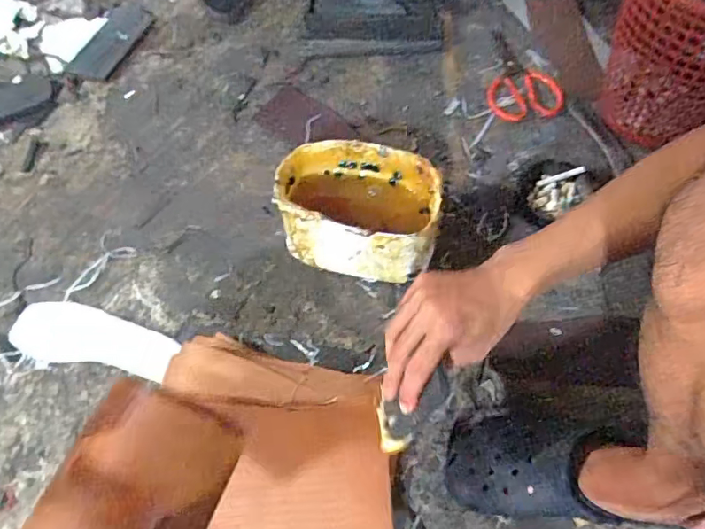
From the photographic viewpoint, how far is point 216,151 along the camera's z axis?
2.656 ft

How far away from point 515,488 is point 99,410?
40.6 centimetres

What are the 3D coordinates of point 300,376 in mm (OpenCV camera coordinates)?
(-59, 128, 573)

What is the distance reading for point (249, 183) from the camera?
0.783 metres

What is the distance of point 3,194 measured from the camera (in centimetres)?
79.2

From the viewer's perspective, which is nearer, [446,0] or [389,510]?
[389,510]

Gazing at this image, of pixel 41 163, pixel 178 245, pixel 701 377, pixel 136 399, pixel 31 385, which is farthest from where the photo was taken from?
pixel 41 163

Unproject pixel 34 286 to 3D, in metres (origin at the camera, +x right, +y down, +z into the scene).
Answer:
(-0.446, 0.032, 0.705)

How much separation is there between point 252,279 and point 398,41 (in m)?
0.490

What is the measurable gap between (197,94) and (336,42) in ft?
0.819

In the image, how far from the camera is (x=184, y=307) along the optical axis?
685mm

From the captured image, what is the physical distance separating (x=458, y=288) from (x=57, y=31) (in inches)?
37.37

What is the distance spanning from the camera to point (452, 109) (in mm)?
838

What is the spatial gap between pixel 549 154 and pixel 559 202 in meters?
0.085

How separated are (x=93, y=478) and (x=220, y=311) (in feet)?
1.138

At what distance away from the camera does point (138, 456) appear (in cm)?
36.1

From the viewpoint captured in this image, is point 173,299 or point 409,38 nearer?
point 173,299

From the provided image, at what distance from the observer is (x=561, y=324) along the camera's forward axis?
2.156 ft

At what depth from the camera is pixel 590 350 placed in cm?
62.5

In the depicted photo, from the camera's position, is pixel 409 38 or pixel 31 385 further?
pixel 409 38

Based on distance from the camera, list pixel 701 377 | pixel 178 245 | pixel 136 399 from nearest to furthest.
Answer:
pixel 701 377
pixel 136 399
pixel 178 245

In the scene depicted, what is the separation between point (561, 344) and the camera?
643 millimetres

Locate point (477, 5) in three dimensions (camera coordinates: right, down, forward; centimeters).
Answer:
(21.9, -45.0, 94.2)
